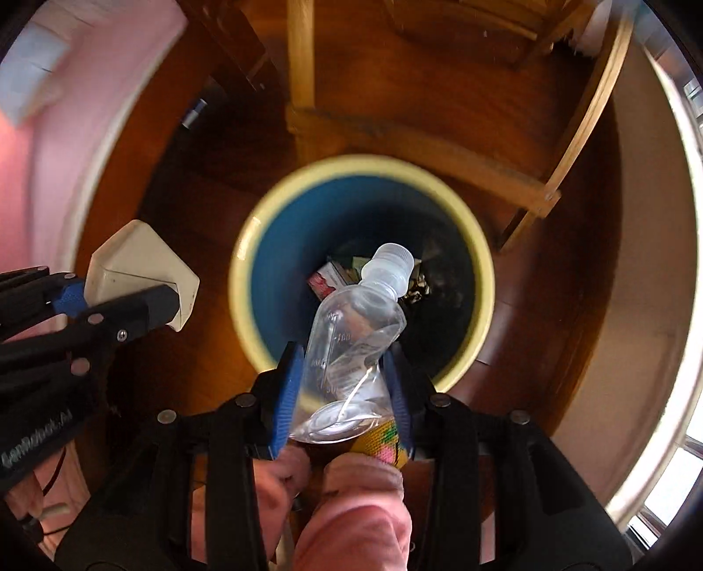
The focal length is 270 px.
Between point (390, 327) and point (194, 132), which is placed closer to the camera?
point (390, 327)

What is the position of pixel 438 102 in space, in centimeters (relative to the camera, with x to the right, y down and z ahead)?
(21.2, -38.2, 47.9)

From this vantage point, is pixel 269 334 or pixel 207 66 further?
pixel 207 66

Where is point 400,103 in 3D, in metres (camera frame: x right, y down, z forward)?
(0.126, -0.374, 0.492)

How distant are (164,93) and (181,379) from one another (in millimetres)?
620

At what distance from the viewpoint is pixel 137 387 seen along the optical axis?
1.816 feet

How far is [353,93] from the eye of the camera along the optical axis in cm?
51.0

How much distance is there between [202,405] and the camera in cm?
51.7

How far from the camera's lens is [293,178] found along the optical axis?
0.243 meters

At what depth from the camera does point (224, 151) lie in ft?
1.786

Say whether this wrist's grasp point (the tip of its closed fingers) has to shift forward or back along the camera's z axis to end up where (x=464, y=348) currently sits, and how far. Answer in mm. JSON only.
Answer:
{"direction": "forward", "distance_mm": 80}

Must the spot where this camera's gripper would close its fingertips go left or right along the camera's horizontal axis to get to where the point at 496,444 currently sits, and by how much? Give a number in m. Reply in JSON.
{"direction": "right", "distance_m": 0.043}

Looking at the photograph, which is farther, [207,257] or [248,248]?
[207,257]

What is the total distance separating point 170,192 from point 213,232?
0.200 m

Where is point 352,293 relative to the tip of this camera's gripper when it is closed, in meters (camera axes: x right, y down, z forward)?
(0.004, -0.028, 0.002)

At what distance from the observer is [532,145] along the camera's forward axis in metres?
0.440

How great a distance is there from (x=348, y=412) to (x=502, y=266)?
448mm

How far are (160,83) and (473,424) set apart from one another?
56.7cm

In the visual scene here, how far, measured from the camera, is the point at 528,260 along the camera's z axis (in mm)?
429

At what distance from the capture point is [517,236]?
375 millimetres

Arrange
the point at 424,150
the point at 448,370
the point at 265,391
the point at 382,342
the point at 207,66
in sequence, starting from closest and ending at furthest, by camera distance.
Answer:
the point at 265,391 < the point at 382,342 < the point at 448,370 < the point at 424,150 < the point at 207,66

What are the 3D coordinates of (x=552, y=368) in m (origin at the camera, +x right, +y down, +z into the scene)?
(0.433, 0.193, 0.405)

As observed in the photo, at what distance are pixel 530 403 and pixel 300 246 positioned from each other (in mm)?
541

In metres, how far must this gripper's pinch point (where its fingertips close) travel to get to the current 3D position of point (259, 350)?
0.143

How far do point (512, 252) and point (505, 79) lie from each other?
47.2cm

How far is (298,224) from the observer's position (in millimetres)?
318

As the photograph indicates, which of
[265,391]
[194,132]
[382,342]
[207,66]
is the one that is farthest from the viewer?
[194,132]
